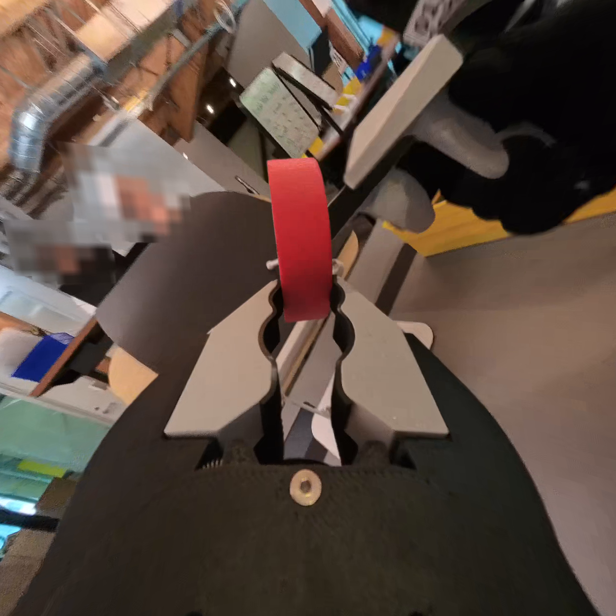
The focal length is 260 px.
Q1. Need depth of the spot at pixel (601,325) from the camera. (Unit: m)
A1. 0.231 metres

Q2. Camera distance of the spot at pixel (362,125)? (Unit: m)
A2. 0.108 metres

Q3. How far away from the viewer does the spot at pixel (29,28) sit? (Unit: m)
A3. 2.479 metres

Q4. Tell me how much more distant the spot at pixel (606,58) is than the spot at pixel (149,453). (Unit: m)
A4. 0.041 metres

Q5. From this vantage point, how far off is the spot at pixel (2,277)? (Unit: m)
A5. 2.778 metres

